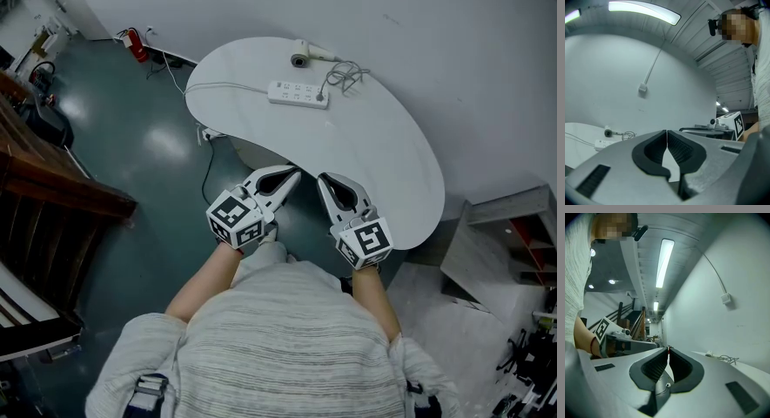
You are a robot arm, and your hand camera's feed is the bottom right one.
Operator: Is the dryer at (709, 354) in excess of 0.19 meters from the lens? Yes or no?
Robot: Yes.
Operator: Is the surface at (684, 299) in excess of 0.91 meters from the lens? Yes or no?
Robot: Yes.
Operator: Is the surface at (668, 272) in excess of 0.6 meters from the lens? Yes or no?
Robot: Yes.
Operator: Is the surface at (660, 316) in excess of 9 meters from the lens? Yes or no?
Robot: No.
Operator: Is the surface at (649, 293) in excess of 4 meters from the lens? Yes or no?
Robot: No.
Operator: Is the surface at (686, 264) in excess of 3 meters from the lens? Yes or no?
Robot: No.
